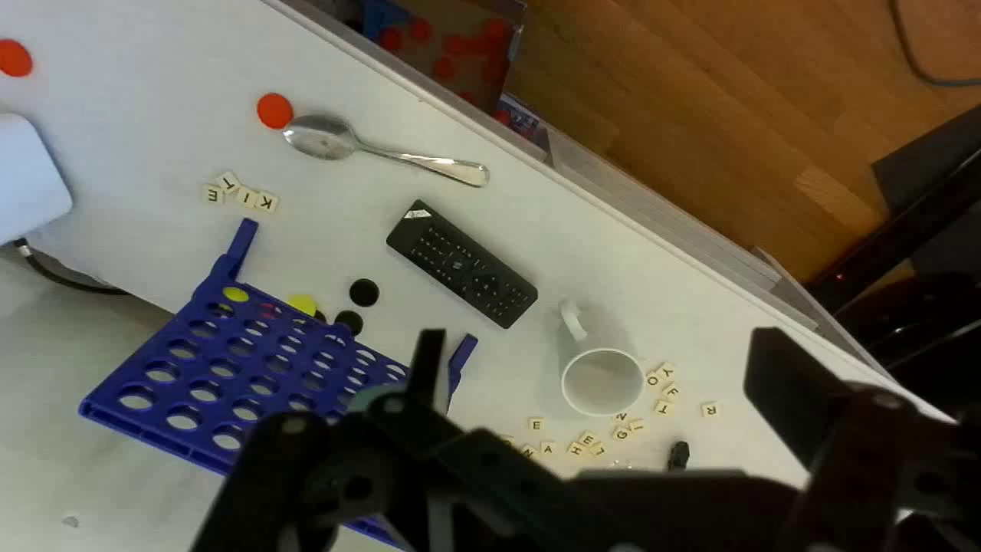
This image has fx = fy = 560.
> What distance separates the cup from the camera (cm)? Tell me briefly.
Approximately 58.9 cm.
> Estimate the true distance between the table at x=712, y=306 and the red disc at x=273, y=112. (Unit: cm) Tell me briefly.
Somewhere around 48.9 cm.
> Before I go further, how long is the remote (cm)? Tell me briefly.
Somewhere around 16.1 cm.
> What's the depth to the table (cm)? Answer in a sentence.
I'd estimate 61.0 cm.
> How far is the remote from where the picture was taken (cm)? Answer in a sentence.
The camera is 57.4 cm from the remote.
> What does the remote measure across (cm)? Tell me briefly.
Best guess: 5.9 cm.
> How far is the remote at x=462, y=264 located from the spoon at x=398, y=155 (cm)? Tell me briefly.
Somewhere around 12.4 cm.
